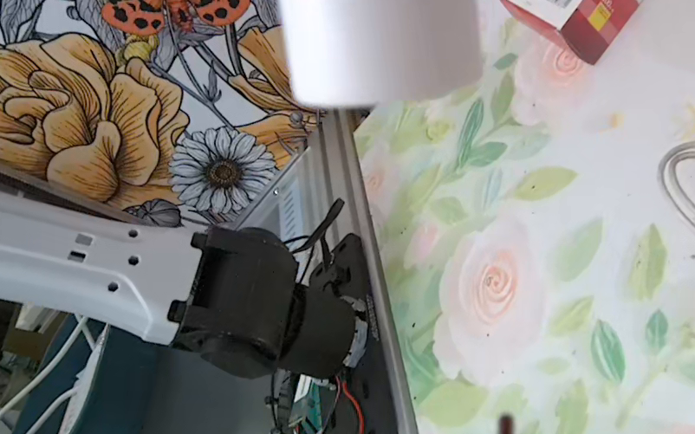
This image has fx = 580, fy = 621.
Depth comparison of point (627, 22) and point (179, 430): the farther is point (179, 430).
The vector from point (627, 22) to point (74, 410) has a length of 71.4 cm.
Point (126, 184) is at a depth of 74.6 cm.
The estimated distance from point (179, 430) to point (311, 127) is 33.4 cm.
